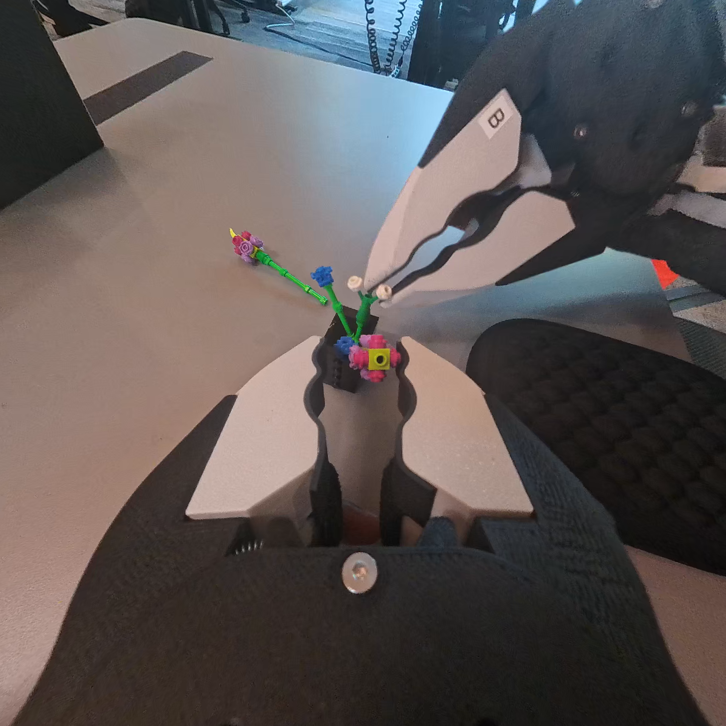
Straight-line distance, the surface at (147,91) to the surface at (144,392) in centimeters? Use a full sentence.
Going straight from the surface at (147,91) to the surface at (144,392) covers 40.9 cm.
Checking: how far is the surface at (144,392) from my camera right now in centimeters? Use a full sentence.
The surface at (144,392) appears at a camera distance of 16.9 cm.
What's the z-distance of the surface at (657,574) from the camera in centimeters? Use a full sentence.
Seen from the camera, the surface at (657,574) lies at a depth of 14.8 cm.
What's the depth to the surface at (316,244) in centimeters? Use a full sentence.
The distance from the camera to the surface at (316,244) is 25.0 cm.
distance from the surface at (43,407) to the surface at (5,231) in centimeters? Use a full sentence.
The direct distance between the surface at (43,407) and the surface at (5,231) works out to 16.0 cm.
